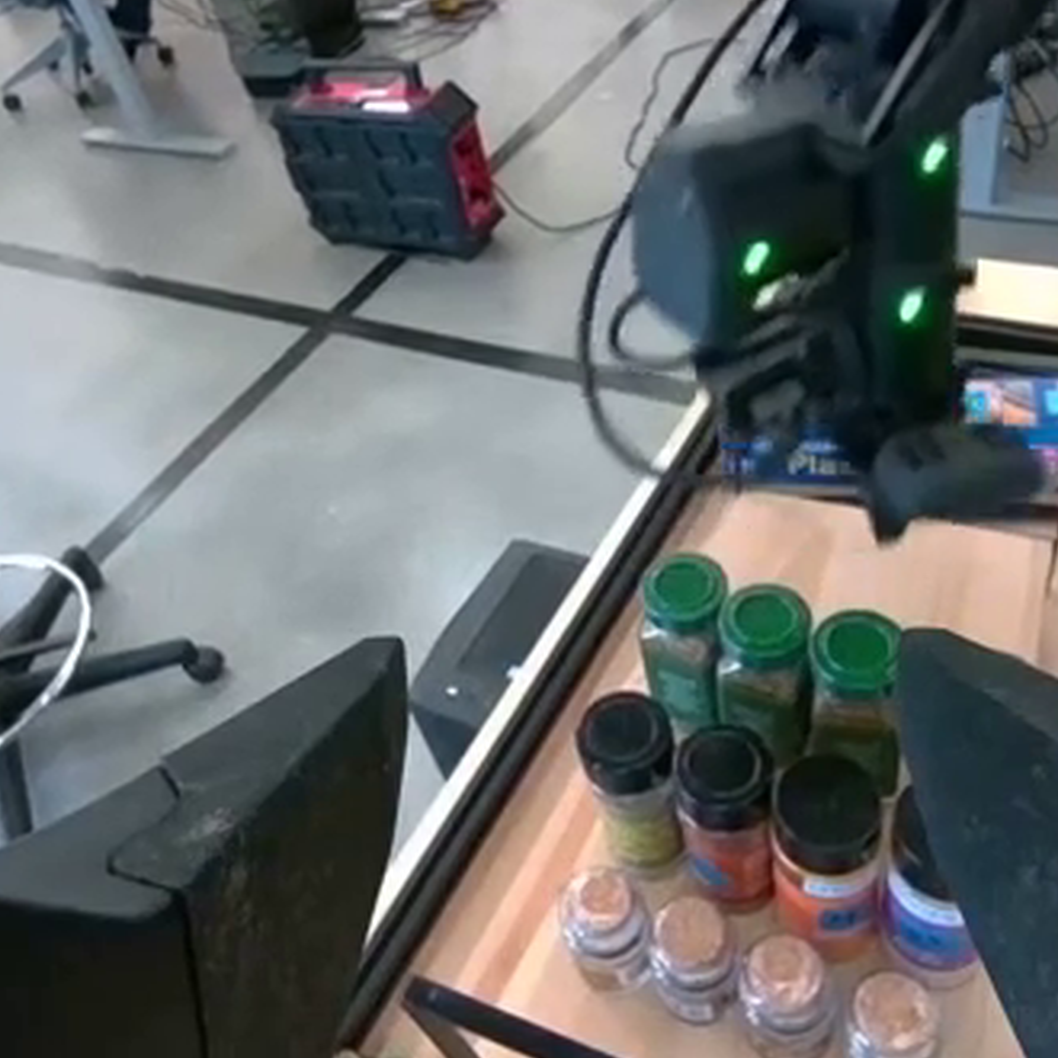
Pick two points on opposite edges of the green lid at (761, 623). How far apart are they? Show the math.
Actual size: about 4.2 cm
Endpoints: (719, 623), (809, 623)
Apparent size = 809 - 719 = 90 px
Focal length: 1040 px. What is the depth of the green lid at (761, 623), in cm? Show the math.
Distance from the camera = focal length * actual size / apparent size = 1040 * 4.2 / 90 = 48.5 cm
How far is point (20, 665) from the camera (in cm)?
170.8
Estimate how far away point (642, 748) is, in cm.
46.3
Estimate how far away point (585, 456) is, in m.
2.035
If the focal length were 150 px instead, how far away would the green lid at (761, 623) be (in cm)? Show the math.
Distance from the camera = focal length * actual size / apparent size = 150 * 4.2 / 90 = 7.0 cm
